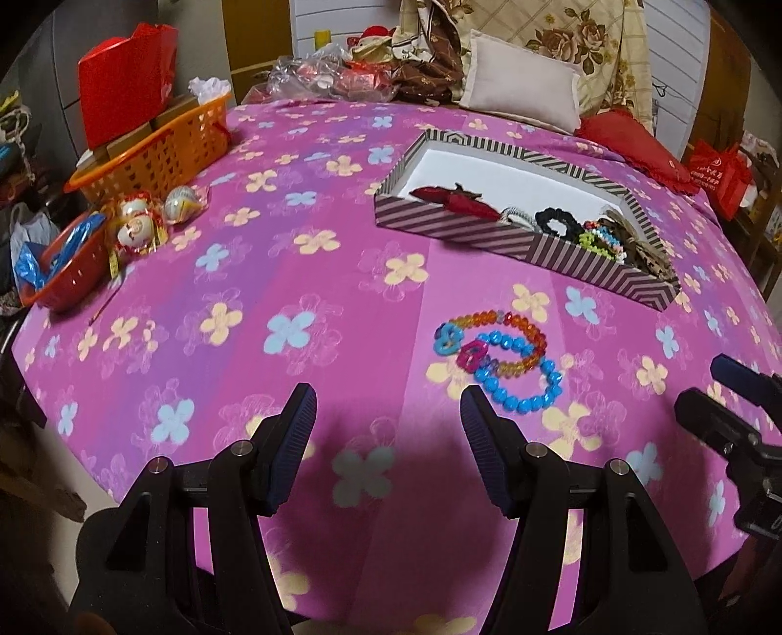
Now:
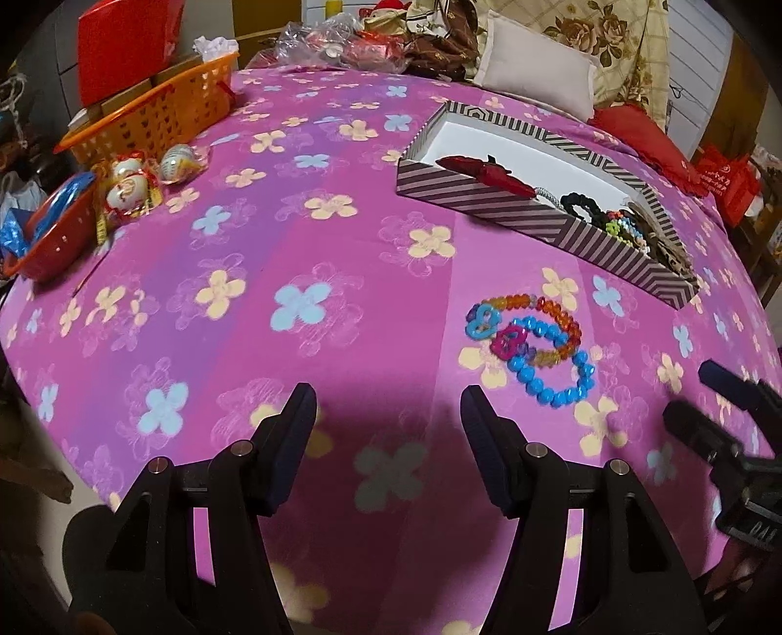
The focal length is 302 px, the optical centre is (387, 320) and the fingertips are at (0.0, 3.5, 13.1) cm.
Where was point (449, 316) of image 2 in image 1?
[418, 336]
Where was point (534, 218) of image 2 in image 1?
[502, 238]
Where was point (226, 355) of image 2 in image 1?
[226, 375]
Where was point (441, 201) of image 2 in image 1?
[416, 230]
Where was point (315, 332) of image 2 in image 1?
[301, 354]
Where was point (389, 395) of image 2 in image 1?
[363, 407]
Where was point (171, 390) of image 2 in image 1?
[179, 405]
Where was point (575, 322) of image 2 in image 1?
[541, 334]
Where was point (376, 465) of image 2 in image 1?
[350, 467]
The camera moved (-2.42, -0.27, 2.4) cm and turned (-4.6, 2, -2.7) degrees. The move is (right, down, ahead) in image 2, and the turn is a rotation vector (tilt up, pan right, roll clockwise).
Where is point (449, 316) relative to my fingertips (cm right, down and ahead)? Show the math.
Match in image 1: (418, 336)
Lens distortion: small
With the camera's turn undone = (418, 336) rotated by (4.6, -2, 2.7) degrees = (407, 313)
Shift in x = 407 - 449 = -42 px
Pixels from centre = 407 - 387 = 20 px
Depth = (focal length * move right - pixels from centre * move ahead) / shift = (302 * (-2.42) - 20 * 2.4) / (-42) = (-730.84 - 48) / (-42) = -778.84 / (-42) = 18.5 cm
Right of the camera = (x - centre x) * depth / focal length = (449 - 387) * 18.5 / 302 = 3.8 cm
Down from the camera = (y - centre y) * depth / focal length = (316 - 320) * 18.5 / 302 = -0.2 cm
From the fingertips = (right, down, depth) - fingertips = (3.8, -0.2, 18.5) - (0.0, 3.5, 13.1) = (3.8, -3.7, 5.4) cm
Would the fingertips close on that exact spot? no
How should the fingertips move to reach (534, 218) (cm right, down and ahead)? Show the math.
Match in image 1: (502, 238)
Lens distortion: too large to triangulate
Depth by eye ~ 21.6 cm
Right of the camera ~ 12.1 cm
Down from the camera ~ -8.4 cm
From the fingertips = (right, down, depth) - fingertips = (12.1, -8.4, 21.6) - (0.0, 3.5, 13.1) = (12.1, -11.9, 8.5) cm
Would the fingertips close on that exact spot? no
